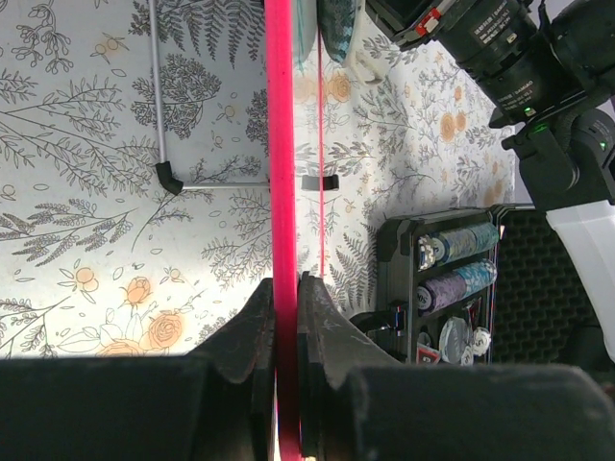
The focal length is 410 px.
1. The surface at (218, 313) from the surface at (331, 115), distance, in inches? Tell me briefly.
Just about 8.6 inches.
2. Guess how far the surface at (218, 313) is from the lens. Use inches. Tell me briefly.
Maybe 13.4 inches.
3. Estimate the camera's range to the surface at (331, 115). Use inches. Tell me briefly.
That's 16.2 inches.
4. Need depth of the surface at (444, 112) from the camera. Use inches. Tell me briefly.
Its depth is about 22.2 inches.
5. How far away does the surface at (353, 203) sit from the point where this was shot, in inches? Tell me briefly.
Estimated at 17.6 inches.
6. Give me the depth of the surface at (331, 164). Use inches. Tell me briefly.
The depth is 16.5 inches.
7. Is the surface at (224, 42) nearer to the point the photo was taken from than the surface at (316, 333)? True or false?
False
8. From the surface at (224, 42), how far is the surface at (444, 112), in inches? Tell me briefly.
Roughly 13.7 inches in a straight line.
